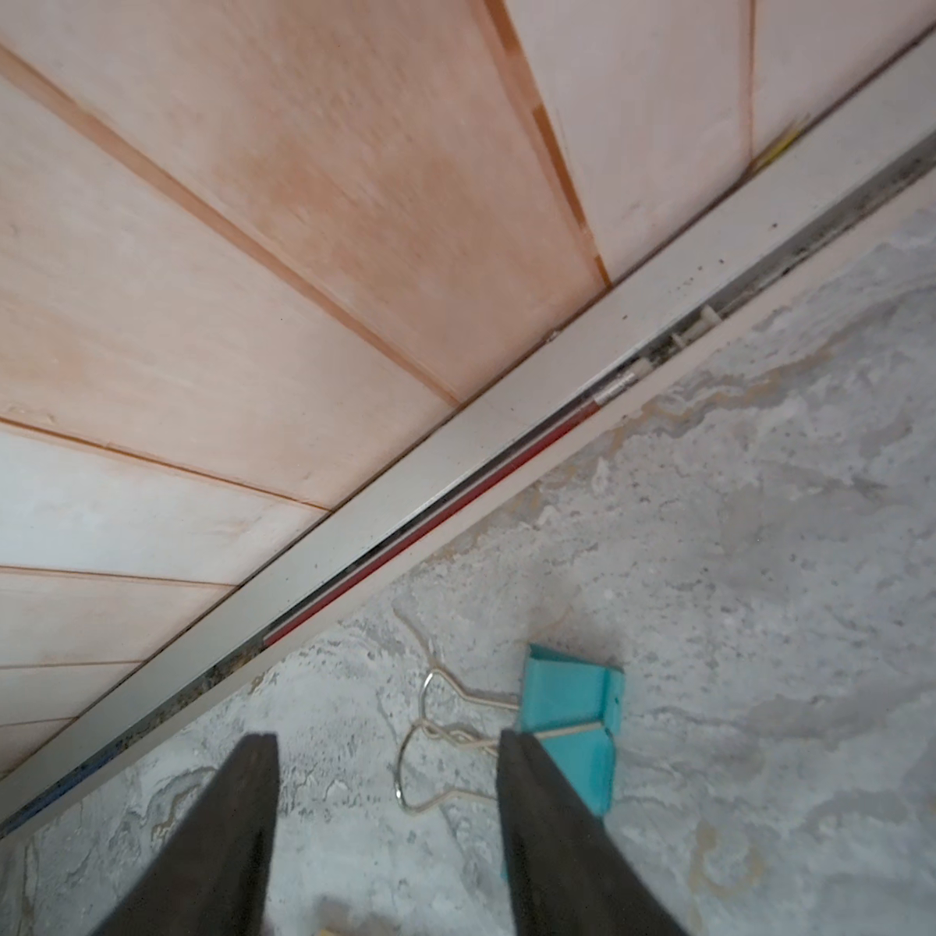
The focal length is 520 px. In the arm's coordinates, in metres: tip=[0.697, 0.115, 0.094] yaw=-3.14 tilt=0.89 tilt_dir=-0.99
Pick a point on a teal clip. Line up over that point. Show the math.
Teal clip: pixel (568, 712)
Spot straight below the gripper: (521, 706)
Offset right in the picture ≈ 0.013 m
Offset up in the picture ≈ 0.000 m
Picture right, in the arm's axes = (cos(yaw), sin(yaw)) = (cos(-3.14), sin(-3.14)) = (-1.000, -0.002)
Picture up, in the arm's axes = (-sin(yaw), cos(yaw)) = (0.002, -1.000)
Move = offset right × picture right + offset up × picture up = 0.013 × (-1.000, -0.002) + 0.000 × (0.002, -1.000) = (-0.013, 0.000) m
New position = tip + move = (0.697, 0.115) + (-0.013, 0.000) = (0.684, 0.115) m
Length of the move = √((-0.013)² + 0.000²) = 0.013 m
Lined up to begin with (within 0.02 m)? 0.013 < 0.02, so yes
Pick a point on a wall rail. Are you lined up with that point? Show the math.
Wall rail: pixel (402, 494)
Spot straight below the gripper: (521, 706)
Offset right in the picture ≈ -0.050 m
Offset up in the picture ≈ 0.063 m
Picture right, in the arm's axes = (cos(yaw), sin(yaw)) = (cos(-3.14), sin(-3.14)) = (-1.000, -0.002)
Picture up, in the arm's axes = (-sin(yaw), cos(yaw)) = (0.002, -1.000)
Move = offset right × picture right + offset up × picture up = -0.050 × (-1.000, -0.002) + 0.063 × (0.002, -1.000) = (0.050, -0.063) m
New position = tip + move = (0.697, 0.115) + (0.050, -0.063) = (0.747, 0.052) m
Length of the move = √(0.050² + (-0.063)²) = 0.080 m
Lined up (within 0.02 m)? 0.080 ≥ 0.02, so no
